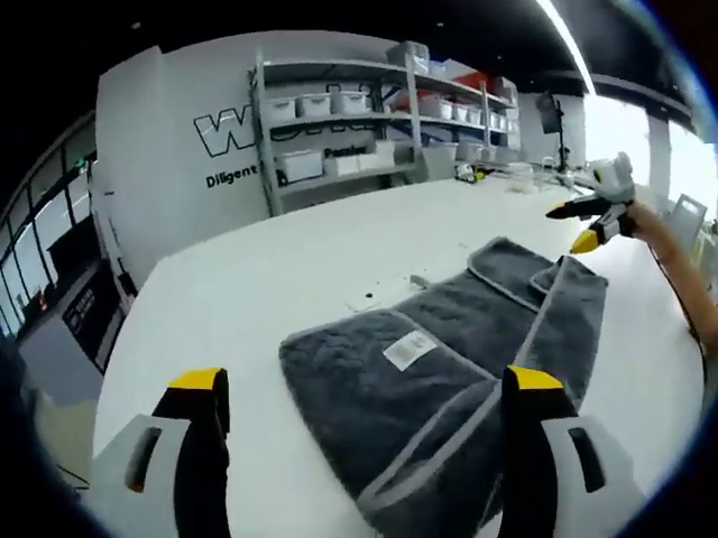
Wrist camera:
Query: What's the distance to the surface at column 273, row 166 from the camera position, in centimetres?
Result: 161.1cm
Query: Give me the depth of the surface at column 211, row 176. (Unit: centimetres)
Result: 184.8cm
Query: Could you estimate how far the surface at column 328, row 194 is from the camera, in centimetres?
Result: 250.5cm
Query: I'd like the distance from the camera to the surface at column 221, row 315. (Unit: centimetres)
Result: 31.5cm
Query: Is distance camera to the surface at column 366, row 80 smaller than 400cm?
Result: Yes
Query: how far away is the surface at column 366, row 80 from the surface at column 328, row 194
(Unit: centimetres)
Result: 154.6cm
